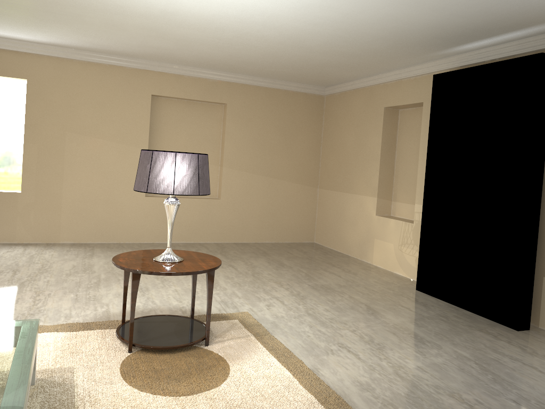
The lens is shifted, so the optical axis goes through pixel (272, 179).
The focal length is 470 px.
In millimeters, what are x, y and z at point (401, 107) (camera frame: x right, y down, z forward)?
(1552, -864, 5669)

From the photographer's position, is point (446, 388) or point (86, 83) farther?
point (86, 83)

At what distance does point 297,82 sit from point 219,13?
123 inches

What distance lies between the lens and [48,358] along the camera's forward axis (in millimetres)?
2561

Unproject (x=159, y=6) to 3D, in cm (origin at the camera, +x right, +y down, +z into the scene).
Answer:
(-92, -140, 384)

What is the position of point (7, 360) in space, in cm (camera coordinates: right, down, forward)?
(-329, 225, 584)

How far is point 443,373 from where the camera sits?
9.11 ft

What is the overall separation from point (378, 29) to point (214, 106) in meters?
3.12

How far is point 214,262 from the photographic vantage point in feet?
9.78

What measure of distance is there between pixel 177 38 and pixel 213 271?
287cm

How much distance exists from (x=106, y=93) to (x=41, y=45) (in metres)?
0.89

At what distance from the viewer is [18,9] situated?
13.9 ft

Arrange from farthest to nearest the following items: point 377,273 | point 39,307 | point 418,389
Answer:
point 377,273 > point 39,307 > point 418,389

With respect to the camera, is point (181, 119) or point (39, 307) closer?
point (39, 307)

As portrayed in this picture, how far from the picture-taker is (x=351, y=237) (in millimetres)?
6299

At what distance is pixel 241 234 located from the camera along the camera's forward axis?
265 inches

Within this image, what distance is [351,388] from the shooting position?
250cm

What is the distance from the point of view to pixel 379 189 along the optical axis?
19.1 feet

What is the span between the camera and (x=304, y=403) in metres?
2.28

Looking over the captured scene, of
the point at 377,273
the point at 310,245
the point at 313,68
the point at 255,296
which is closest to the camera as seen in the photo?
the point at 255,296

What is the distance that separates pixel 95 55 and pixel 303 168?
10.6ft

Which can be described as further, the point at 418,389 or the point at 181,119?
the point at 181,119

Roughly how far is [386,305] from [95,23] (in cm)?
373
